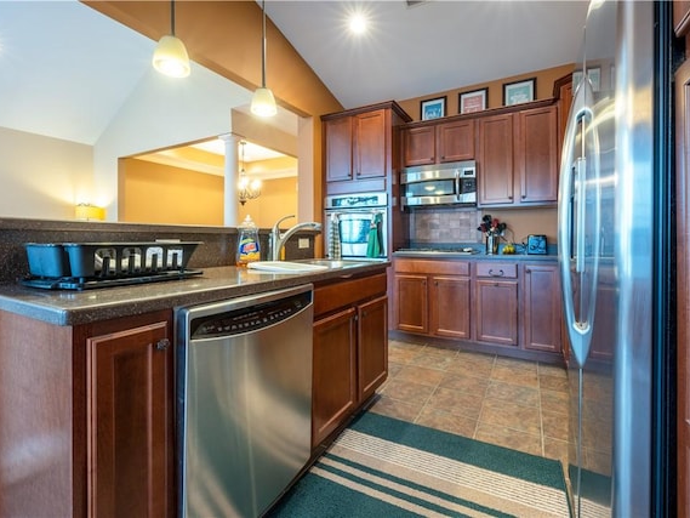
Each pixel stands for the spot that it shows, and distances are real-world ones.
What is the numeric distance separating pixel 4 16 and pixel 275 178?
4788mm

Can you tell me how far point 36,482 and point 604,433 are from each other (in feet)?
4.26

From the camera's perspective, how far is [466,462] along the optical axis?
1.62 metres

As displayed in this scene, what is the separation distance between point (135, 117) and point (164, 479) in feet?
20.4

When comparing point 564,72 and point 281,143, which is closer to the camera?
point 564,72

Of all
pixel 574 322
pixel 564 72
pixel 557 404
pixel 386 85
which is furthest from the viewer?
pixel 386 85

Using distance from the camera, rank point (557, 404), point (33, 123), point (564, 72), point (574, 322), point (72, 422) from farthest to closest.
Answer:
point (33, 123) > point (564, 72) > point (557, 404) > point (574, 322) > point (72, 422)

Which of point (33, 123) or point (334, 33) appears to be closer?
point (334, 33)

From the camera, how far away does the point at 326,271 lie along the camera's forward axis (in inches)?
61.3

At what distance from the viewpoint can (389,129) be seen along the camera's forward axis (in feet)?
11.7

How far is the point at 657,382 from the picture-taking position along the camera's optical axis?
1.98 ft

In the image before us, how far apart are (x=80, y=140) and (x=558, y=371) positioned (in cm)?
766

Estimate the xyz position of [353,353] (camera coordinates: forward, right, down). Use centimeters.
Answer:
(181, 4, 50)

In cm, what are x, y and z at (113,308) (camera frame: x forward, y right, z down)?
(78, -52, 11)

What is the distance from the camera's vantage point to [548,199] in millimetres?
3133

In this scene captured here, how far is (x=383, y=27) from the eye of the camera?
10.6ft

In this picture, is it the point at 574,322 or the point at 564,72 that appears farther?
the point at 564,72

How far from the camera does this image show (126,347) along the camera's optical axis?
32.0 inches

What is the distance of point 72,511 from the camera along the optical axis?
74cm

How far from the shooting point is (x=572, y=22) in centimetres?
289

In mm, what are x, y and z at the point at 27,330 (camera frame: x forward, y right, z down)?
(835, -776, 174)

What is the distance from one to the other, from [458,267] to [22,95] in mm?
6323

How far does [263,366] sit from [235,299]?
0.83 ft
